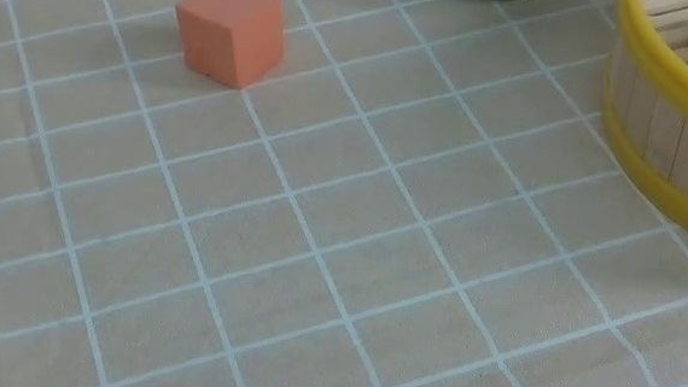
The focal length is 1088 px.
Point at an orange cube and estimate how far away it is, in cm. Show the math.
Pixel: (233, 29)
Edge pixels: (181, 41), (284, 24)
Size in the image = sqrt((284 - 181)^2 + (41 - 24)^2) = 104 px
Physical size ≈ 5.0 cm
Depth = focal length * physical size / size in the image = 1088 * 5.0 / 104 = 52.3 cm
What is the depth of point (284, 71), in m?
0.535
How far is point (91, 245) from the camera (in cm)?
45.4
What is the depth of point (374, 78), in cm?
53.0
